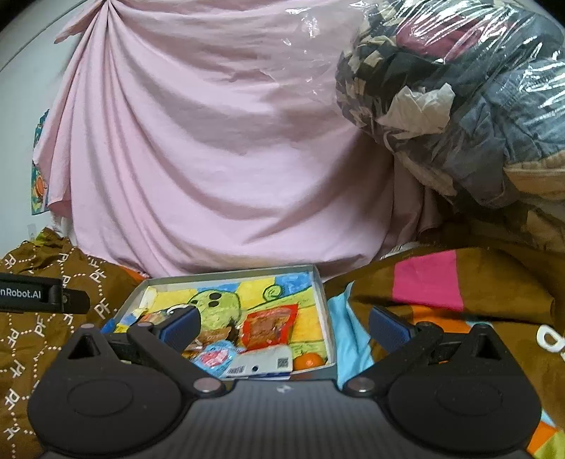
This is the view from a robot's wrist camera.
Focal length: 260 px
Taking the spot at (361, 41) as the reference, the spot at (344, 131) is farther away by 22.8 cm.
Taking the spot at (223, 300) as the reference, the spot at (229, 95) is farther away by 7.1 cm.
Taking the spot at (433, 243) as the reference, the spot at (208, 229) is farther away by 8.4 cm.
As the crow flies, the spot at (361, 41) to the spot at (433, 243) is 35.1 cm.
The range from the camera to the spot at (430, 293) is 27.3 cm.
